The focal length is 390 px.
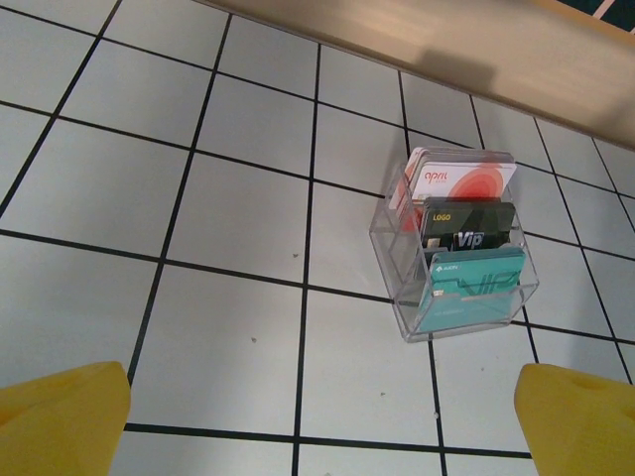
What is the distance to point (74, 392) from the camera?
0.07m

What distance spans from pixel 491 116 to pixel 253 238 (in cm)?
35.6

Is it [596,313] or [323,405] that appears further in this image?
[596,313]

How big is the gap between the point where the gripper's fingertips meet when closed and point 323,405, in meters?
0.17

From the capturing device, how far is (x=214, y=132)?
327 mm

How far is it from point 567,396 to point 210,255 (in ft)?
0.76

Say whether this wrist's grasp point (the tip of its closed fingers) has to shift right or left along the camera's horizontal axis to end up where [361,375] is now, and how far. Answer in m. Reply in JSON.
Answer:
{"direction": "right", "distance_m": 0.030}

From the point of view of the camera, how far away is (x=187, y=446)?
0.21m

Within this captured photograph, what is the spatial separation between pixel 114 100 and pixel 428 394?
0.33 metres

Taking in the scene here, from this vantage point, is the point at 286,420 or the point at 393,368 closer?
the point at 286,420

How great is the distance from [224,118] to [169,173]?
0.08 metres

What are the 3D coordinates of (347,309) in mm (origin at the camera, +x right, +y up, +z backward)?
(23, -51, -285)

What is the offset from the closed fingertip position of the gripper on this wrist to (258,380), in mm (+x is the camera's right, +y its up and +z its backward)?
(-37, -52, -147)

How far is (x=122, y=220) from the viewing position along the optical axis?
0.26 m

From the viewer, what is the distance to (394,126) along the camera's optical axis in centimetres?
40.8

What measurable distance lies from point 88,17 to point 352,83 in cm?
25.5

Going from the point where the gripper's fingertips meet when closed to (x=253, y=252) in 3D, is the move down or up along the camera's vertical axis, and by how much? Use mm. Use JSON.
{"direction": "up", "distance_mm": 25}

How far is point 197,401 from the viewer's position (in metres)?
0.23

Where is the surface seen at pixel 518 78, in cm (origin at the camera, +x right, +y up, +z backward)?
(26.6, 21.2, -51.0)

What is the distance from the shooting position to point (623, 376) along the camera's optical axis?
33.9 centimetres

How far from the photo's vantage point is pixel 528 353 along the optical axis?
0.32 m

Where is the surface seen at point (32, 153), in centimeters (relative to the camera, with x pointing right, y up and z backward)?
(-19.5, 6.0, -26.7)

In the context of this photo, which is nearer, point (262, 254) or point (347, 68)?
point (262, 254)

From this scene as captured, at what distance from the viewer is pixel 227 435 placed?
221 millimetres

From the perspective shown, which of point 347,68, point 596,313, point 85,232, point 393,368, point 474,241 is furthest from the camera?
point 347,68

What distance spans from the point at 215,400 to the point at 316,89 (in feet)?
1.00

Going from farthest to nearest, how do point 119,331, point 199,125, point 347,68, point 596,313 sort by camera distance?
point 347,68 → point 596,313 → point 199,125 → point 119,331
